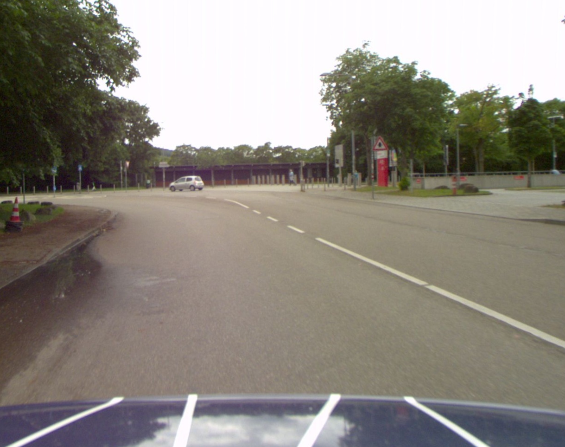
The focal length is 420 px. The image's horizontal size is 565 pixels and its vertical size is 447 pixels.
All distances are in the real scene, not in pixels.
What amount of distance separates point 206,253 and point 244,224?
5.06m

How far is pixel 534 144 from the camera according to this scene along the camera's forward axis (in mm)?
33183

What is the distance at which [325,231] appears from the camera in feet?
40.8

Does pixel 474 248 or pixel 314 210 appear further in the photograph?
pixel 314 210

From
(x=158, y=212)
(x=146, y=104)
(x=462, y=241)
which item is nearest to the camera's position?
(x=462, y=241)

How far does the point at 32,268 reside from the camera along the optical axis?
7.77 meters

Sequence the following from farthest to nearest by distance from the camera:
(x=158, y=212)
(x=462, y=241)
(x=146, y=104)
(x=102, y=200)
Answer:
1. (x=146, y=104)
2. (x=102, y=200)
3. (x=158, y=212)
4. (x=462, y=241)

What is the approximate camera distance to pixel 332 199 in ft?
81.6

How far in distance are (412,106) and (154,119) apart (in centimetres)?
4918

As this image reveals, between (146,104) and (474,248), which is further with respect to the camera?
(146,104)

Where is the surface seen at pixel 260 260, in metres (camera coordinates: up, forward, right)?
(-0.72, 8.57, -0.54)

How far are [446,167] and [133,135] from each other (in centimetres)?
4688

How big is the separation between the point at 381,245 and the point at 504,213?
7516mm

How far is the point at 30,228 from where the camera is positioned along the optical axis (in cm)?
1276

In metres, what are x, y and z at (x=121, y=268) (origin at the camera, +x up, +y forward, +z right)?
(-0.91, 8.03, -3.24)

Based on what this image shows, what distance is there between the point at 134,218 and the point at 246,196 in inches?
490

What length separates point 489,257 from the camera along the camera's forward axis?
8577mm

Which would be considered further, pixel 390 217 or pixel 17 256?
pixel 390 217

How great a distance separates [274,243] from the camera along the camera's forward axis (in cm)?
1053

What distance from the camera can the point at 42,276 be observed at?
284 inches

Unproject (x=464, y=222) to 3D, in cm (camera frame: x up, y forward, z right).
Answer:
(11, 1387, 507)

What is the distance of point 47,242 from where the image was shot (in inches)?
414

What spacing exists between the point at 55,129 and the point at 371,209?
13.5 m
